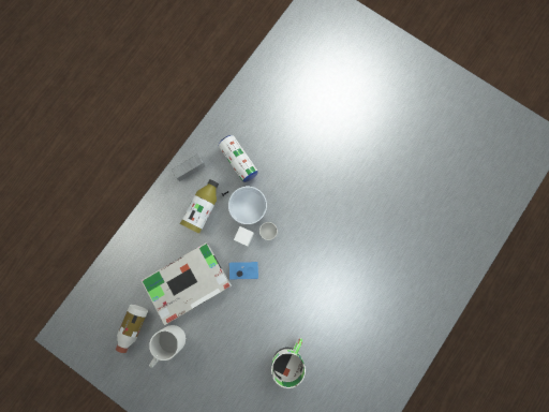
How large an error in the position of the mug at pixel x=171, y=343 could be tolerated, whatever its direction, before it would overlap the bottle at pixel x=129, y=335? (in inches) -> 1.9
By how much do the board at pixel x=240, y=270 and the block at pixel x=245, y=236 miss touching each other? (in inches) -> 1.7
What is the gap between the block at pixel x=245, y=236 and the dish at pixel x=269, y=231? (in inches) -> 0.6
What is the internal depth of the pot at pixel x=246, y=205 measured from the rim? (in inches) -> 1.6
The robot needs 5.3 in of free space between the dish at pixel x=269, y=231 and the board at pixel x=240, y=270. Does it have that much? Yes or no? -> no
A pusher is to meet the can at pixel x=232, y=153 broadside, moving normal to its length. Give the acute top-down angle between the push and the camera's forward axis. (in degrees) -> 56
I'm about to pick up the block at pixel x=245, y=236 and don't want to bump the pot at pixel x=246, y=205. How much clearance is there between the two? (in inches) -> 0.4
